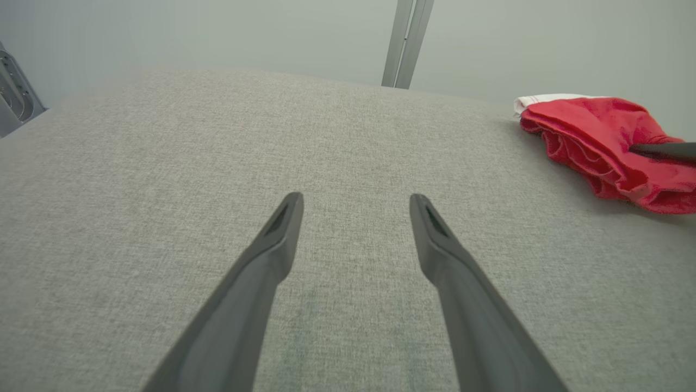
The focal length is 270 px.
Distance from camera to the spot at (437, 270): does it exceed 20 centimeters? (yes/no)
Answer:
no
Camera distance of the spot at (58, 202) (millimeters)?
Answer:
about 166 millimeters
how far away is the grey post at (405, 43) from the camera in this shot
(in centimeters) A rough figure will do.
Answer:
about 62 centimeters
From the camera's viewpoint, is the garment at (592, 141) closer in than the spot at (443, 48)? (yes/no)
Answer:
yes
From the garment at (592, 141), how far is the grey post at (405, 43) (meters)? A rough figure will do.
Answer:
about 0.50 meters
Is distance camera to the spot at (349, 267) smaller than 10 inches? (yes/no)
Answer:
yes
